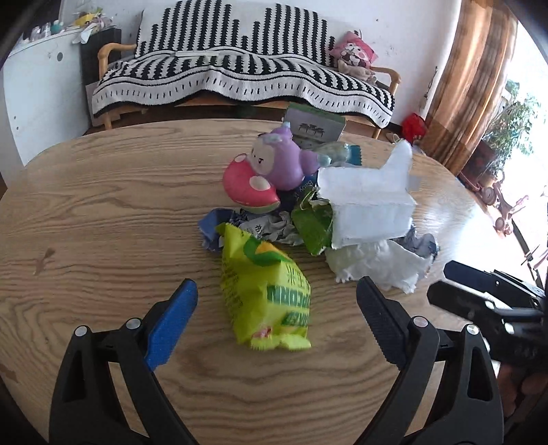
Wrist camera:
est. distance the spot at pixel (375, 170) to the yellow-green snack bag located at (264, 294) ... 13.1 centimeters
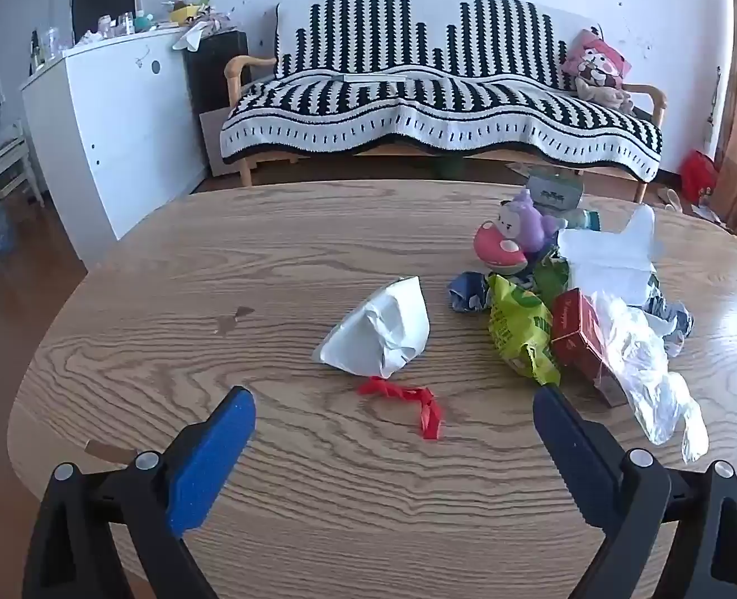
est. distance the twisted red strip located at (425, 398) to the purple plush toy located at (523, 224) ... 15.6 centimeters
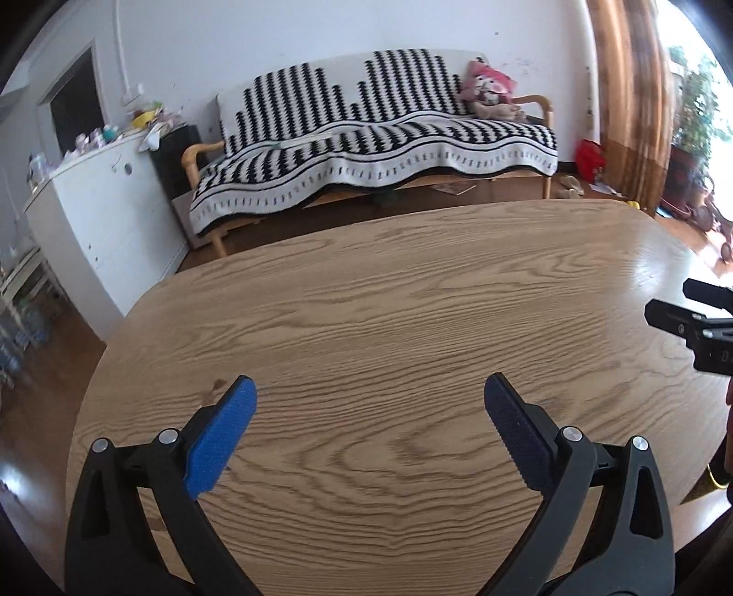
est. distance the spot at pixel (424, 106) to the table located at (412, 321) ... 146.3 centimeters
